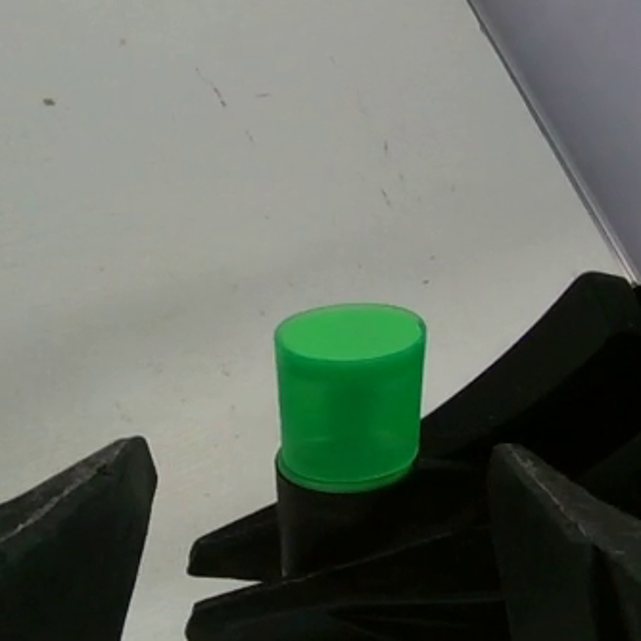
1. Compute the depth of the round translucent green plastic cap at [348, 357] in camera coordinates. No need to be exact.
5 in
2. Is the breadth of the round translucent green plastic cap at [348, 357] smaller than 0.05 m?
Yes
